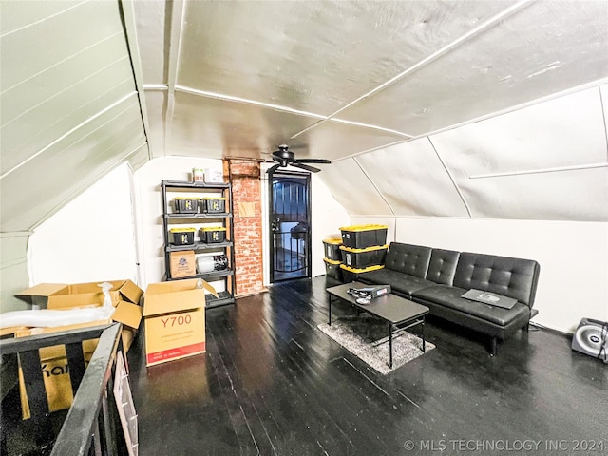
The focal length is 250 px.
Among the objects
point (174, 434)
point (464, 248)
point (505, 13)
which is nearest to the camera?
point (505, 13)

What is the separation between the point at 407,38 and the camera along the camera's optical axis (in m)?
1.23

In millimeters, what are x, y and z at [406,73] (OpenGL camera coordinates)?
(645, 975, -1559)

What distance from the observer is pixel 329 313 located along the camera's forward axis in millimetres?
3066

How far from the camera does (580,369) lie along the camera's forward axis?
2115 mm

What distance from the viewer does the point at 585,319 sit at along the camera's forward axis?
2.40 m

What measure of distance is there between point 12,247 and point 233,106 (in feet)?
6.84

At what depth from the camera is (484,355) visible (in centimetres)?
235

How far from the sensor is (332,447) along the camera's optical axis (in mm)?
1486

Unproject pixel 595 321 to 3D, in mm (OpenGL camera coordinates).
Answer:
(2764, -888, -2342)

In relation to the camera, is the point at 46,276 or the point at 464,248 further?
the point at 464,248

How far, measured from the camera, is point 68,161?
162cm

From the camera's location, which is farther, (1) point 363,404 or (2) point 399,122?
(2) point 399,122

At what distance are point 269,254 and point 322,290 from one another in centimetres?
116

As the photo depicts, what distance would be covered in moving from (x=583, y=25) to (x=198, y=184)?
364 centimetres

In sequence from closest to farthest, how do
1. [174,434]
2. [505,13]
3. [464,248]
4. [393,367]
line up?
1. [505,13]
2. [174,434]
3. [393,367]
4. [464,248]

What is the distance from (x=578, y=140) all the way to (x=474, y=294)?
168 cm

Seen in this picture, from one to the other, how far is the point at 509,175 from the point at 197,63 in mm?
3034

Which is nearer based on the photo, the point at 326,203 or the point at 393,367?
the point at 393,367

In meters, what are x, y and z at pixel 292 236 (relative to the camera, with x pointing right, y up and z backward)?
(-0.24, -0.16, -5.02)

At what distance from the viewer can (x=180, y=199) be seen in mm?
3328

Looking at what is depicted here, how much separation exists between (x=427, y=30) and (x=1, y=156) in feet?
6.52

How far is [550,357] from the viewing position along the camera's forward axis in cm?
228
